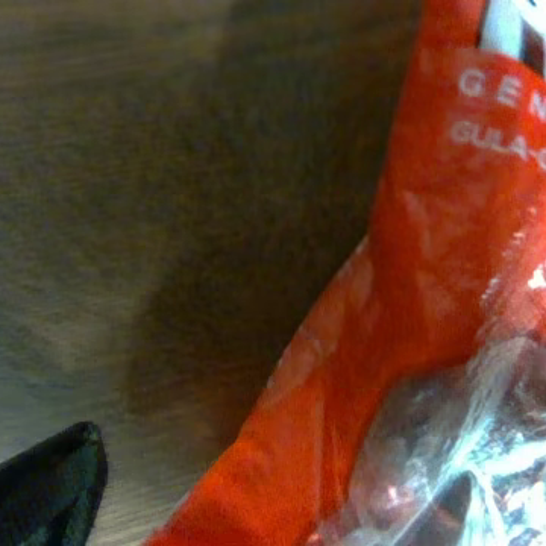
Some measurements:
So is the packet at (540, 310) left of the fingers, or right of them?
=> right
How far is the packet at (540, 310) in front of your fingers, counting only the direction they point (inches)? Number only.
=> 0.2
